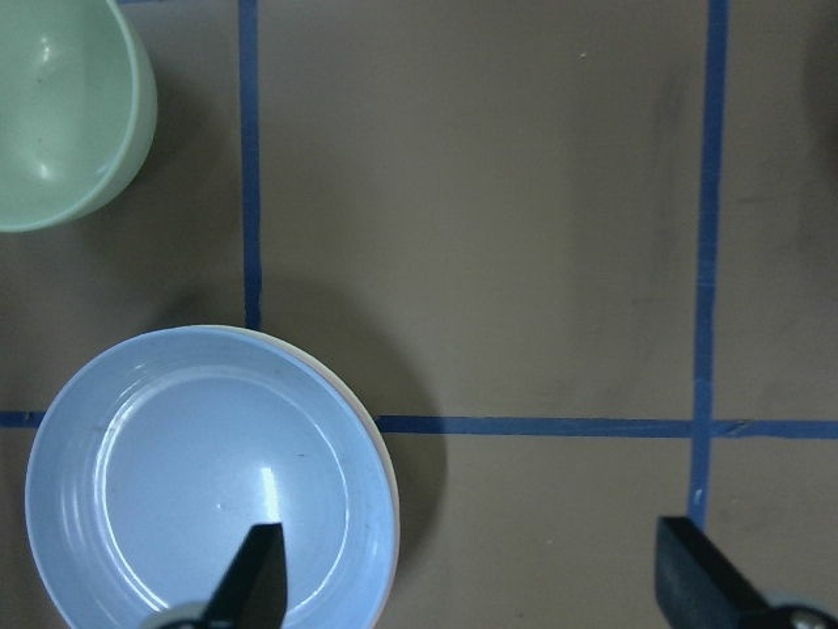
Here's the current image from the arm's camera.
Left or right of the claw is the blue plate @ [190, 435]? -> left
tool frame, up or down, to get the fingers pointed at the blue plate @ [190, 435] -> down
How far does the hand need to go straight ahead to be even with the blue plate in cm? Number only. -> 17.8
